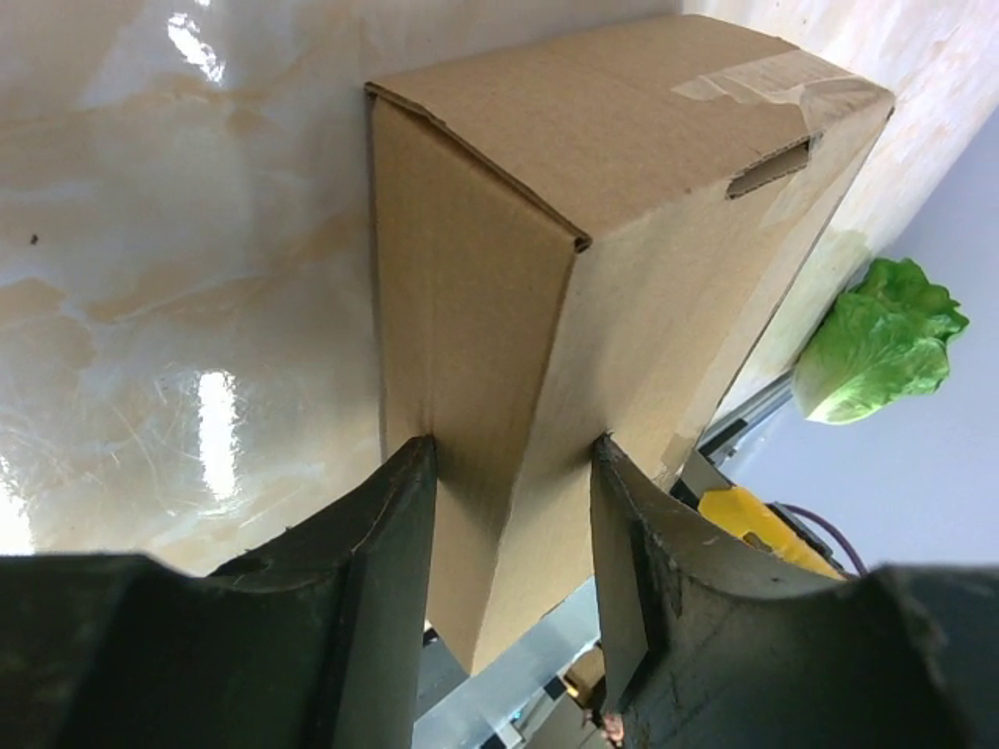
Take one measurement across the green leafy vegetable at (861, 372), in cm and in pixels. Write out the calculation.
Real size ~ 16.1 cm
Edge pixels: (821, 421), (936, 285)
Apparent size = sqrt((936 - 821)**2 + (421 - 285)**2) = 178 px
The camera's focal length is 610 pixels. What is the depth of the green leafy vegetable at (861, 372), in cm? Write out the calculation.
Distance from the camera = focal length * real size / apparent size = 610 * 16.1 / 178 = 55.2 cm
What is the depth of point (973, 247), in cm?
59.5
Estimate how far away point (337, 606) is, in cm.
6.2
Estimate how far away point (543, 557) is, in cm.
16.2
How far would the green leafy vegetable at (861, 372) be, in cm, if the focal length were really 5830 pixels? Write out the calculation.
Distance from the camera = focal length * real size / apparent size = 5830 * 16.1 / 178 = 527.3 cm
